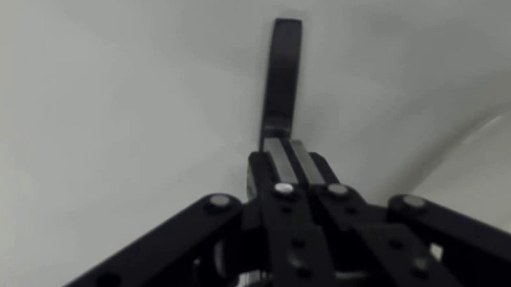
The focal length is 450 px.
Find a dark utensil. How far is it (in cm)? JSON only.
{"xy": [282, 70], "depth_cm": 16.4}
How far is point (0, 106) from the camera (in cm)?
17.9
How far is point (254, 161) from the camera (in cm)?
14.9
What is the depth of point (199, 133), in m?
0.18
